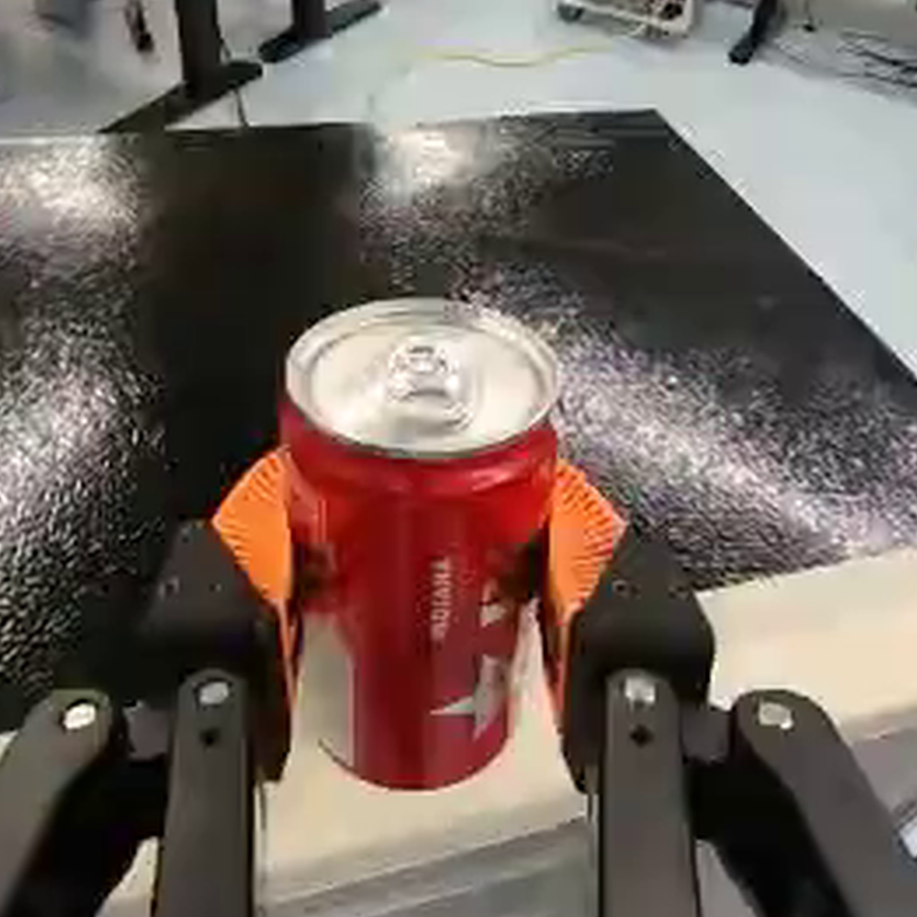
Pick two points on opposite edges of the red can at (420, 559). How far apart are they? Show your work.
Physical size ≈ 11.9 cm
Opposite edges: (420, 302), (420, 789)
Size in pixels = 789 − 302 = 487 px
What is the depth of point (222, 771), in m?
0.12
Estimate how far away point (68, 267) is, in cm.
37.5
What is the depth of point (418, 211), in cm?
43.4
